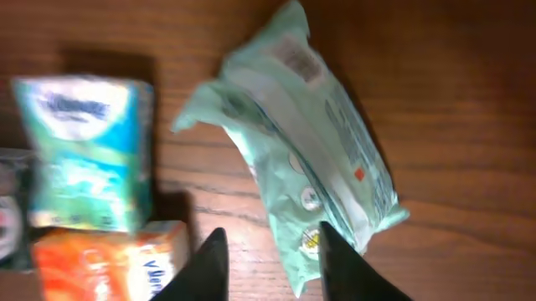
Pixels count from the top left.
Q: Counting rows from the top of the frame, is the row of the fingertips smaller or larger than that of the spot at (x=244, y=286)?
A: Smaller.
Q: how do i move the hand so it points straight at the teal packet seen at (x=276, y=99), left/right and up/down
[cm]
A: Right 0.5 cm / up 3.9 cm.
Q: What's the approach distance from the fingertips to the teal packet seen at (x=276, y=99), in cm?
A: About 5.6 cm.
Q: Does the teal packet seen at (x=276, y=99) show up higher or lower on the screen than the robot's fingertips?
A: Higher.
